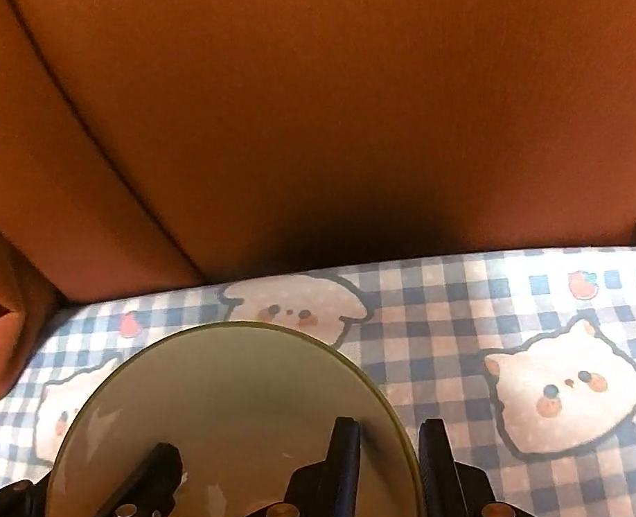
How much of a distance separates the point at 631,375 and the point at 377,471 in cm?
20.5

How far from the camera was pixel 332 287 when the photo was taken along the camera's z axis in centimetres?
29.5

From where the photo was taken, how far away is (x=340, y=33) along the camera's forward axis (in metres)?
0.180

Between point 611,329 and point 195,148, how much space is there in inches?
11.06

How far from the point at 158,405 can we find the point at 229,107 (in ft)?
0.488

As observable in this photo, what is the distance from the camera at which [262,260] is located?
31.0 centimetres

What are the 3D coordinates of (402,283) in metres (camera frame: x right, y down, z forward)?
(0.057, 0.016, 0.286)

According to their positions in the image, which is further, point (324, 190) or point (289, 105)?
point (324, 190)

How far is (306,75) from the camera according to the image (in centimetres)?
19.8

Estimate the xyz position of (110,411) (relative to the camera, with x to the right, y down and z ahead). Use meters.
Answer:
(-0.075, 0.050, 0.130)

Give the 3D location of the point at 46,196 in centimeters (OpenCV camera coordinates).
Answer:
(-17.3, -4.5, 22.9)

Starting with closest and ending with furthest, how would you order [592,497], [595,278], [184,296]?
[592,497]
[595,278]
[184,296]

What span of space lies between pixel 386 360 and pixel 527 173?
0.146m

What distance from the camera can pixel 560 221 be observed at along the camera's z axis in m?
0.265

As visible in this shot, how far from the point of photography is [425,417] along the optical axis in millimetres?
219

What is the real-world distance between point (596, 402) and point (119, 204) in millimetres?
316

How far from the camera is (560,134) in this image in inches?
8.36

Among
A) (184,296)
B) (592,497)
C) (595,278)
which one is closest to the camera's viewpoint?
(592,497)

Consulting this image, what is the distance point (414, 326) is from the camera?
0.261 meters

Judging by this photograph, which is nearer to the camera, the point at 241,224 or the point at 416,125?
the point at 416,125

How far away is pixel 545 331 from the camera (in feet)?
0.784

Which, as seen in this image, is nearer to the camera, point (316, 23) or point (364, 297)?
point (316, 23)
